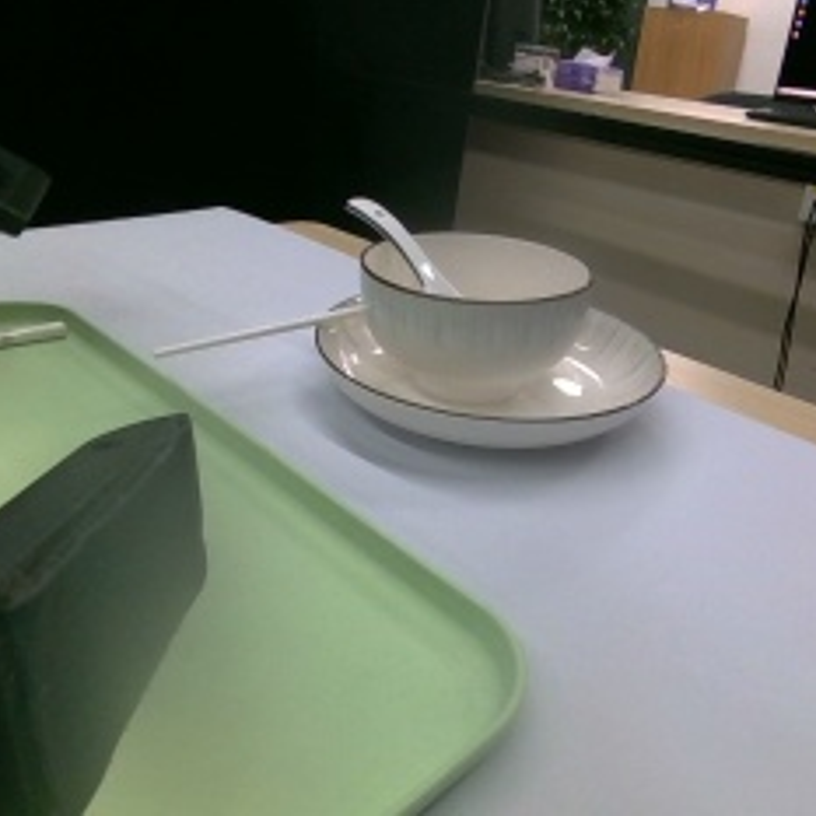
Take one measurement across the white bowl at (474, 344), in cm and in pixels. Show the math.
Physical size ≈ 9.8 cm
Edge pixels: (369, 316), (583, 316)
Size in the image = 583 - 369 = 214 px
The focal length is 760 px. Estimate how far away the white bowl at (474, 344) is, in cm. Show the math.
Depth = focal length · physical size / size in the image = 760 · 9.8 / 214 = 34.8 cm
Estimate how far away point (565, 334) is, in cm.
35.7
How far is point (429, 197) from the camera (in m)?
1.390
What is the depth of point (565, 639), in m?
0.249
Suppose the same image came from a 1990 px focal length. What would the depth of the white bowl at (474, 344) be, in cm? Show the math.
Depth = focal length · physical size / size in the image = 1990 · 9.8 / 214 = 91.1 cm
